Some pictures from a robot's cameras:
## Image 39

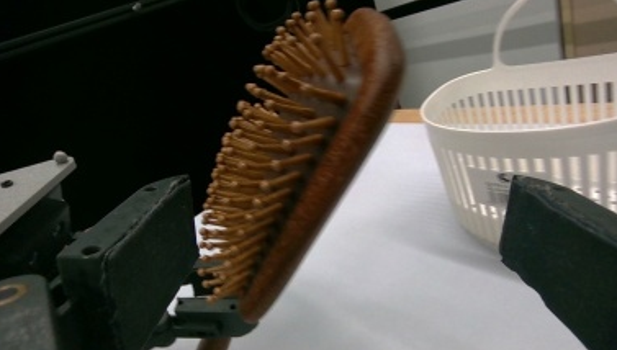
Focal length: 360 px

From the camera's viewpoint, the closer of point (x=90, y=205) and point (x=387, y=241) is point (x=387, y=241).
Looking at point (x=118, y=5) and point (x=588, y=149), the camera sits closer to point (x=588, y=149).
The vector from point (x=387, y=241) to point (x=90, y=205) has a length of 45.7 in.
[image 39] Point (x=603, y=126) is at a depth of 6.7 in.
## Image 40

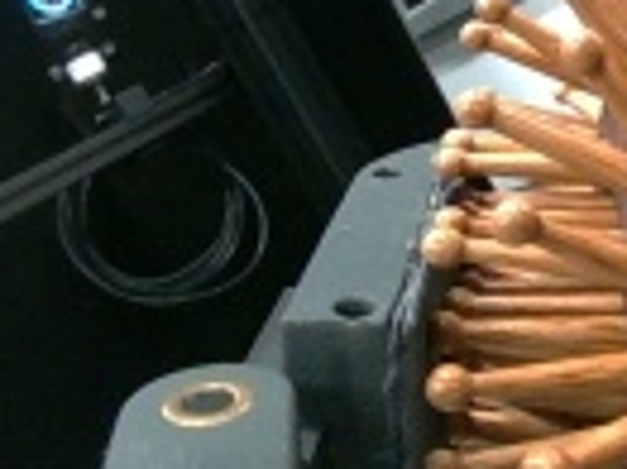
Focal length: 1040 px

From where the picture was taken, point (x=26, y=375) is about 54.2 in away.
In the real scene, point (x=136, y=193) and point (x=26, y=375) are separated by 10.7 in, point to point.
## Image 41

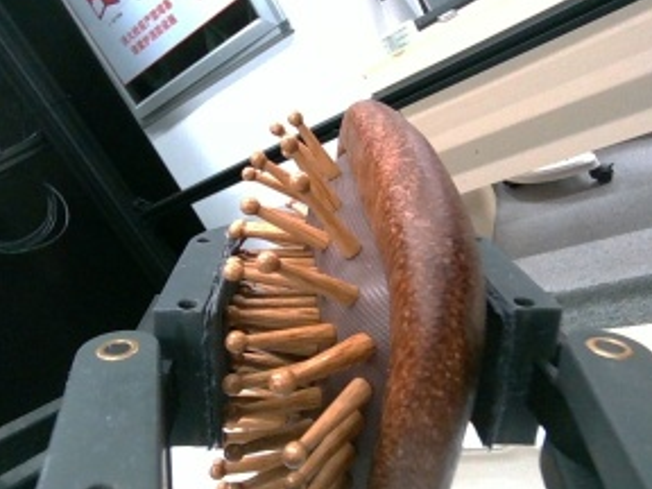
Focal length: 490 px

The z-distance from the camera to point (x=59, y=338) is 50.9 in.
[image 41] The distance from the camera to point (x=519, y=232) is 65.8 in.
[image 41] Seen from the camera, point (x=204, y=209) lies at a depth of 63.5 in.
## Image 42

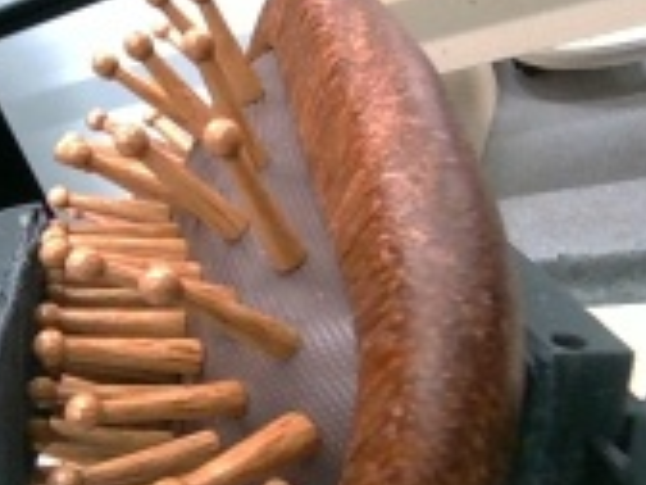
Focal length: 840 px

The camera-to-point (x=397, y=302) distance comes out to 2.8 in.
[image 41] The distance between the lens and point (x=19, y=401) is 46.8 in.
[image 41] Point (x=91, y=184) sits 52.3 in from the camera.
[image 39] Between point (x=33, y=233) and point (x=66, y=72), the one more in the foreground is point (x=33, y=233).
